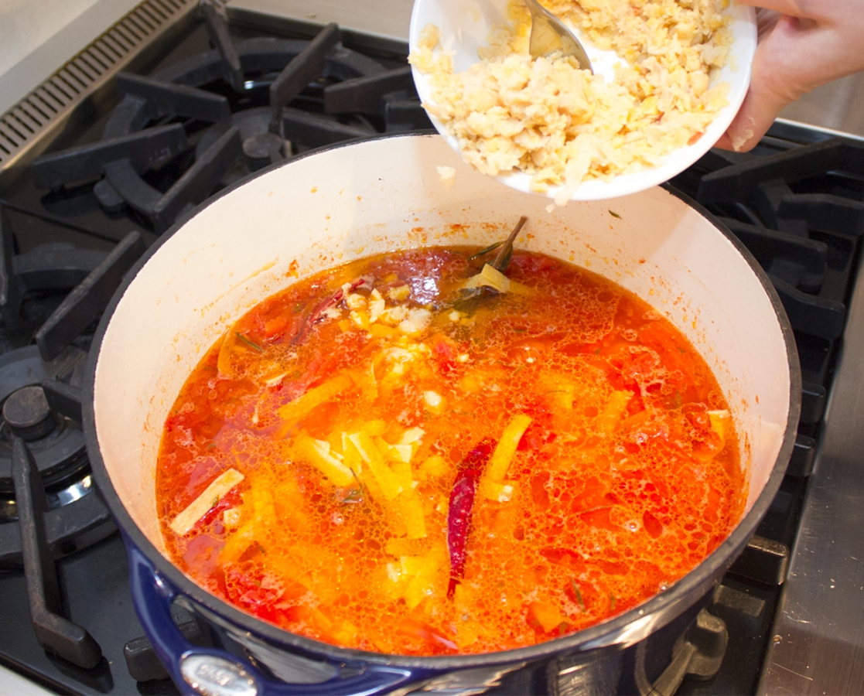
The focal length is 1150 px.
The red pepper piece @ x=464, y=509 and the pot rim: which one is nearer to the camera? the pot rim
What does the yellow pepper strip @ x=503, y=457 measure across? 0.010 m
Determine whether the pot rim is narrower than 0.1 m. no
